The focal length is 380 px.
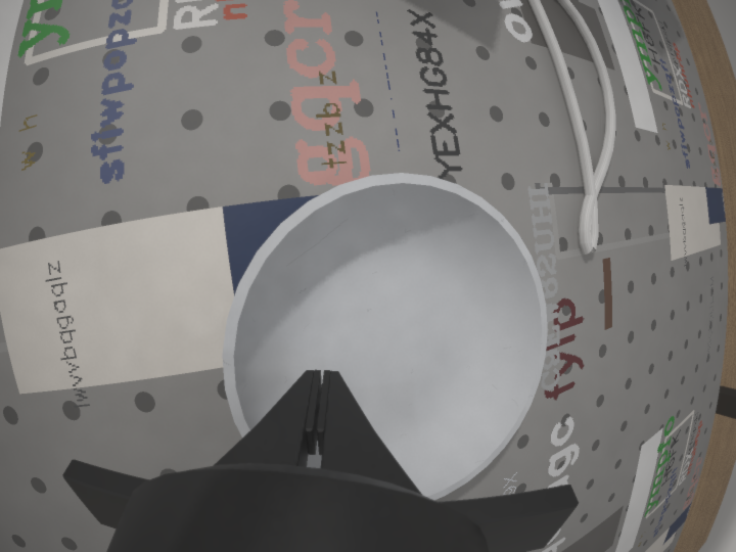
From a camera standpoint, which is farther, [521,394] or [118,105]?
[521,394]

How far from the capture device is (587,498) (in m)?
0.180

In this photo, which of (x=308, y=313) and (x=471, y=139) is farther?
(x=471, y=139)

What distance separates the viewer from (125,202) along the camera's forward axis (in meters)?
0.101

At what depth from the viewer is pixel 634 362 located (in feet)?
0.603

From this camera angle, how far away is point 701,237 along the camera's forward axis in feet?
0.705

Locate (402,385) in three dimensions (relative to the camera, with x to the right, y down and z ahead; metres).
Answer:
(0.012, 0.039, 0.129)

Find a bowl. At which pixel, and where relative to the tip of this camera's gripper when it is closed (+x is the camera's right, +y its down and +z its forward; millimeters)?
(397, 321), offset (23, -16, 18)

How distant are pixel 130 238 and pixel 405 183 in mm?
86

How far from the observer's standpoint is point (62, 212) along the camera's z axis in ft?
0.306

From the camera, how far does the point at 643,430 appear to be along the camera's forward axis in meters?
0.196

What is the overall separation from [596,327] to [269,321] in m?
0.158

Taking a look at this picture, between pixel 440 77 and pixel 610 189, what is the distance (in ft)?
0.365

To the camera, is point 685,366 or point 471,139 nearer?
point 471,139

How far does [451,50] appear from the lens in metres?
0.135

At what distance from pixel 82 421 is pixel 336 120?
5.37 inches

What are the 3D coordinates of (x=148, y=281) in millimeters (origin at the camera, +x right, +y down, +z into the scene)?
(-68, 2, 104)

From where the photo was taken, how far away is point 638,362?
18.6cm
